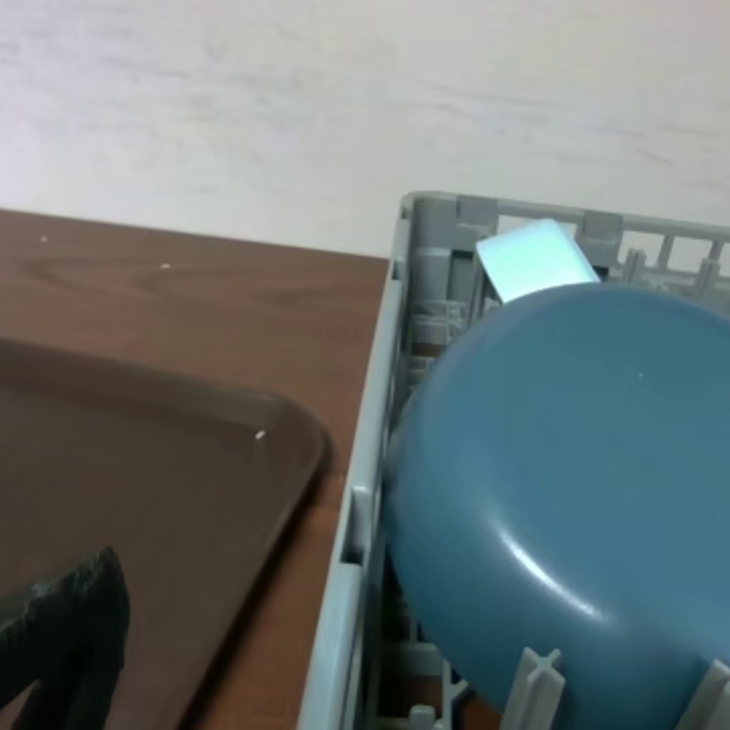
Operator: How far in the gripper's pointing direction does the rack @ column 430, row 220 lie beyond the fingertips?
Options: 0.20 meters | 0.41 meters | 0.84 meters
Robot: 0.41 meters
Operator: left or right of the gripper, the blue plate @ column 637, row 505?
Options: right | left
Robot: right
Operator: Tell me the gap between the fingertips and the white bowl @ column 532, row 258.
Options: 0.26 meters | 0.14 meters
Robot: 0.26 meters
Operator: Does the rack @ column 430, row 220 sit on the left-hand side of the gripper in this picture?
Options: Yes | No
Robot: Yes
Operator: Would the gripper still be short of the blue plate @ column 637, row 505 after advancing 0.17 meters in the direction it points?
Options: Yes | No
Robot: No
